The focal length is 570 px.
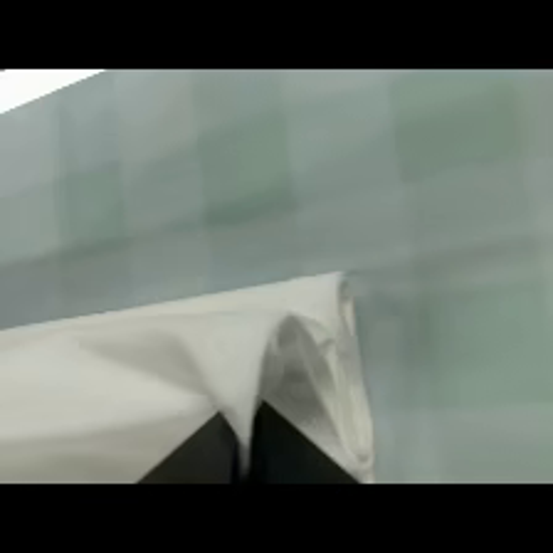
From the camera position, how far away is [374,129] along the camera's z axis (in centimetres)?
20.7

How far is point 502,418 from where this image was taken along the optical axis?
0.18 m

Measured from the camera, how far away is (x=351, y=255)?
0.21 meters

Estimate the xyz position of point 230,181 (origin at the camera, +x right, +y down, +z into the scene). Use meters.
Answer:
(-0.004, -0.052, 0.231)

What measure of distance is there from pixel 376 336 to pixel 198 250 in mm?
82

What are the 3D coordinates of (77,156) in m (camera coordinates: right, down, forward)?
(-0.076, -0.071, 0.266)

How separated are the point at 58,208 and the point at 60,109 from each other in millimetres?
47

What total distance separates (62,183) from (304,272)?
130mm

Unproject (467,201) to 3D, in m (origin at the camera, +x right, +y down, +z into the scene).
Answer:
(0.077, -0.036, 0.191)

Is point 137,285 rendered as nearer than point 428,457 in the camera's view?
No

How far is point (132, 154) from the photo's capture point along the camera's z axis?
0.830 feet

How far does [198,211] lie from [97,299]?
0.209ft

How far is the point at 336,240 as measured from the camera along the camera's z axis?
211 mm

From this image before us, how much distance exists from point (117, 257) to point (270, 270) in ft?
0.24

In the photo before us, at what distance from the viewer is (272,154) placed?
0.22 meters

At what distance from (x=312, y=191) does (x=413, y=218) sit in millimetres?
40

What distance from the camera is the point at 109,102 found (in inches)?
10.20

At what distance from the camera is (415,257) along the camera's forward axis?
7.77 inches

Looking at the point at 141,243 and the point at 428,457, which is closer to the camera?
the point at 428,457

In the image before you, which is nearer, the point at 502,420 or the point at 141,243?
the point at 502,420

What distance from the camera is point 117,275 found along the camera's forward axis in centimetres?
25.3
